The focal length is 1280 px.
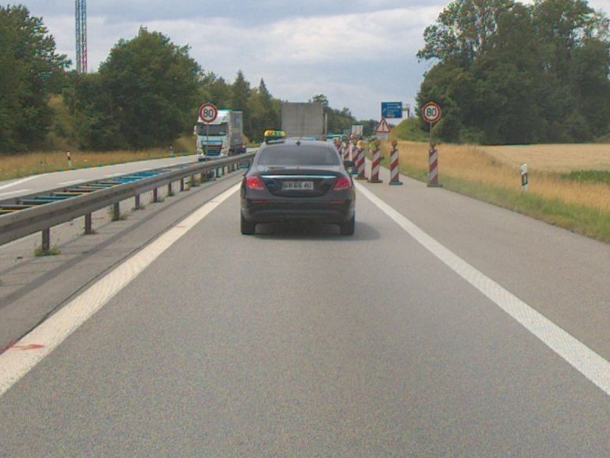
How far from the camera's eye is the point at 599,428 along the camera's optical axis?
678 centimetres

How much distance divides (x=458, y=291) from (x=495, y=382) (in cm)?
482

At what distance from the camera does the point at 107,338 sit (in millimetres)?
9699

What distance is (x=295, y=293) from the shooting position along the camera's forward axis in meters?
12.5

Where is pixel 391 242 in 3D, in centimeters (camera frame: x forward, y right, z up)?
(1886, 127, -18)

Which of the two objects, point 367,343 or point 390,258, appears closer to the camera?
point 367,343

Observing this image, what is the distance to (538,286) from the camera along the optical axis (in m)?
13.2

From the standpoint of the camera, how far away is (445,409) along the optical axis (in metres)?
7.28

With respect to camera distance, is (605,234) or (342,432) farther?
(605,234)

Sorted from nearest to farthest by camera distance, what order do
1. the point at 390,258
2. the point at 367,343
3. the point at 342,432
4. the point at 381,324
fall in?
the point at 342,432 → the point at 367,343 → the point at 381,324 → the point at 390,258

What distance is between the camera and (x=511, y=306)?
1171 centimetres

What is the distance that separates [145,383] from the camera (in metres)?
7.95

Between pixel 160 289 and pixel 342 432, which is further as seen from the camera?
pixel 160 289

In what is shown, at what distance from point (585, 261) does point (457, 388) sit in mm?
8565

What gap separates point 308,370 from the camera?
8.41 m

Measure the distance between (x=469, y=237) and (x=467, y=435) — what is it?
43.8ft

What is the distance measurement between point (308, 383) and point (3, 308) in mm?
4516

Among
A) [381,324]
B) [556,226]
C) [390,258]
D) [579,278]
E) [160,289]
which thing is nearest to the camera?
[381,324]

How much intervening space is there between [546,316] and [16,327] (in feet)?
14.5

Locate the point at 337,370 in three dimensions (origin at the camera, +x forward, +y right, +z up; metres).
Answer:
(8.47, 0.21, -0.88)

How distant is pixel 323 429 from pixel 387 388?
118cm

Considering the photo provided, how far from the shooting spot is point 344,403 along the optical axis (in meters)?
7.51

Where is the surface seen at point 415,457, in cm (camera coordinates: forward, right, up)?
(617, 52, -103)
